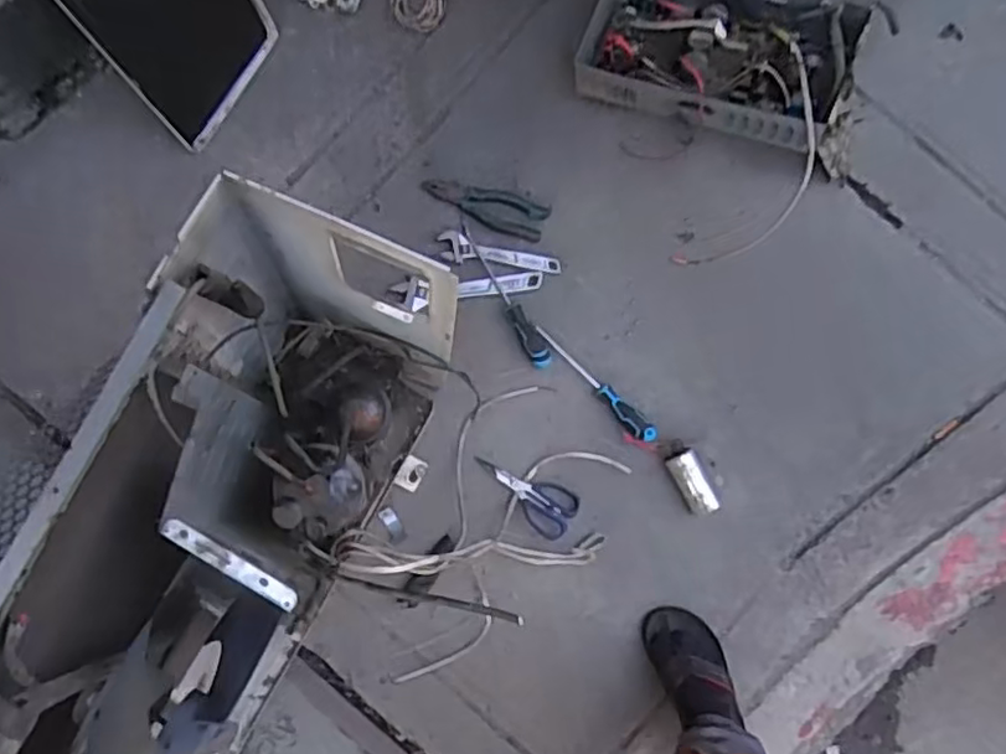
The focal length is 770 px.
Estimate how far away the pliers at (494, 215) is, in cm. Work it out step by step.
Opposite edges: (421, 184), (543, 224)
Actual span across the line of sight: about 20.2 cm
Span in pixels = sqrt((543 - 421)^2 + (224 - 184)^2) = 128 px
Distance from the camera = focal length * actual span / span in pixels = 770 * 20.2 / 128 = 121.5 cm
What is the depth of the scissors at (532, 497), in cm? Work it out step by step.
Opposite edges: (475, 458), (575, 516)
Actual span across the line of sight: about 18.0 cm
Span in pixels = sqrt((575 - 475)^2 + (516 - 458)^2) = 116 px
Distance from the camera = focal length * actual span / span in pixels = 770 * 18.0 / 116 = 119.5 cm
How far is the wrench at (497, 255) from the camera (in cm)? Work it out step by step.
Opposite edges: (436, 238), (560, 273)
Actual span across the line of sight: about 20.4 cm
Span in pixels = sqrt((560 - 436)^2 + (273 - 238)^2) = 129 px
Distance from the camera = focal length * actual span / span in pixels = 770 * 20.4 / 129 = 121.8 cm
